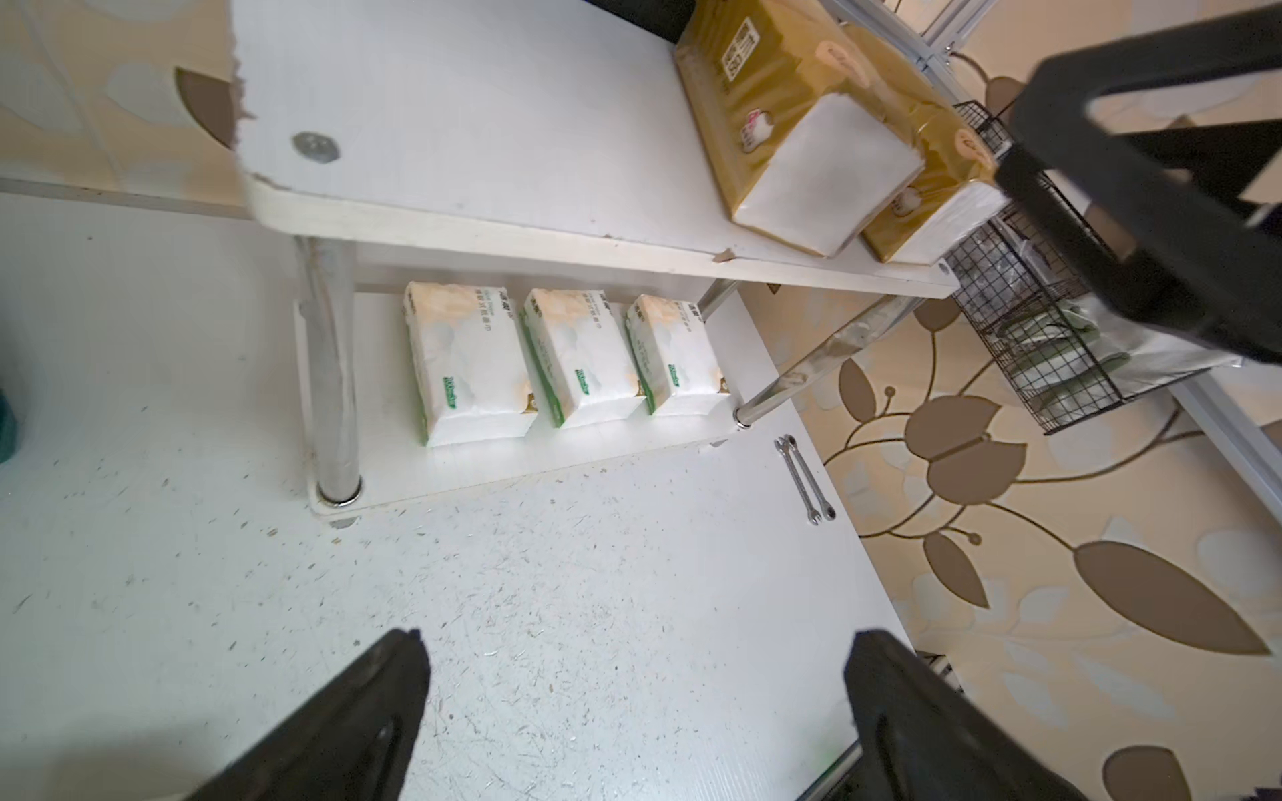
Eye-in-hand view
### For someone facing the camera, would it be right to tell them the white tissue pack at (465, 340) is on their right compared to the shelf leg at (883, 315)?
yes

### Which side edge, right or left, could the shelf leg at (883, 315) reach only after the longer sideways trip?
left

